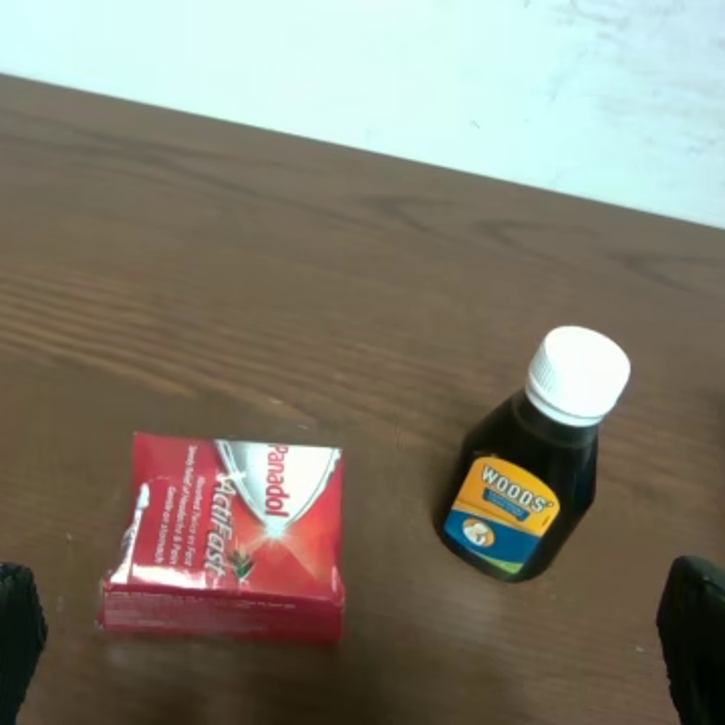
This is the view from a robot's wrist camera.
If you scatter-plot the objects' pixel coordinates on matplotlib's default y-up axes without inverting them, which of the small dark brown bottle at x=520, y=500 or the white cap at x=578, y=373 is plotted higher?
the small dark brown bottle
Would a person facing the camera need to reach to their left to get the red box at x=230, y=546?
no
Which way should a virtual pan shift the view, right or left, so that the red box at x=230, y=546 drifts toward the centre?
left
In the camera image, with column numbers increasing rightward, does the small dark brown bottle at x=520, y=500 have a larger or smaller column number than the gripper?
larger
If this image were projected onto a see-through screen, is the white cap at x=578, y=373 on the right or left for viewers behind the screen?
left
Is a small leftward camera yaw a good way to centre the white cap at x=578, y=373?
no
